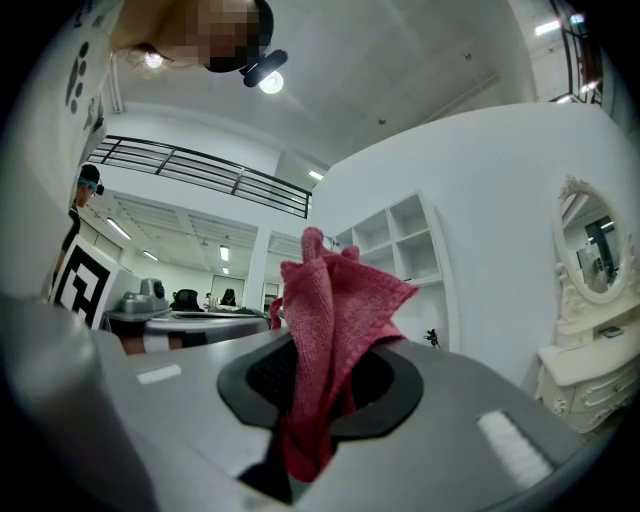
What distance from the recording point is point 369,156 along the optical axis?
183.8cm

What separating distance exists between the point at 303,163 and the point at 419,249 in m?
4.132

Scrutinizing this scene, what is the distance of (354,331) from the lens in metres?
0.069

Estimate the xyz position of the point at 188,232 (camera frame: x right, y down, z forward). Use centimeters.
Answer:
(-330.6, -47.9, 294.2)

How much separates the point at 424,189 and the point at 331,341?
4.798 feet

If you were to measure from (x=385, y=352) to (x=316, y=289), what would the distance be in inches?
1.89

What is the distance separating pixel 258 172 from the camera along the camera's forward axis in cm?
290.7

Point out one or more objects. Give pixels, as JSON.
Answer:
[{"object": "bunched red cloth", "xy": [335, 295]}]

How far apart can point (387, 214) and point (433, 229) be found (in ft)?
1.291

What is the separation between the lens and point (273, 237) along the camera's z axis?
116.91 inches

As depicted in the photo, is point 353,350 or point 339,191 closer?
point 353,350

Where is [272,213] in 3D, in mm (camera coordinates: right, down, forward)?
(-941, -706, 2629)

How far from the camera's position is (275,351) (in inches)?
2.62

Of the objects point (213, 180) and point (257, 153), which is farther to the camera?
point (257, 153)

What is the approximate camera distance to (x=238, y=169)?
2730 mm

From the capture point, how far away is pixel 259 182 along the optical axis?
2.865m

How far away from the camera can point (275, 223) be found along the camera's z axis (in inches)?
102.65

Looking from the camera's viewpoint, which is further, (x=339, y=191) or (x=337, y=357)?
(x=339, y=191)
